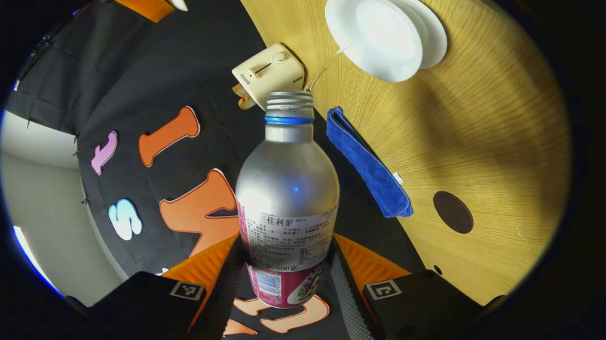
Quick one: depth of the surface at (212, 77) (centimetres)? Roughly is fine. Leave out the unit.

48

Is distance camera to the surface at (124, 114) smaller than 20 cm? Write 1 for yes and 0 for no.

0

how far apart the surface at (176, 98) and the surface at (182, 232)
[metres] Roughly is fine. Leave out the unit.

0.48

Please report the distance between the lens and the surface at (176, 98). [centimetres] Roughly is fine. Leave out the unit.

48

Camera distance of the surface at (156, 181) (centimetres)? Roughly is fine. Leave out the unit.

47

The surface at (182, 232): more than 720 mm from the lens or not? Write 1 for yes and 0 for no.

0

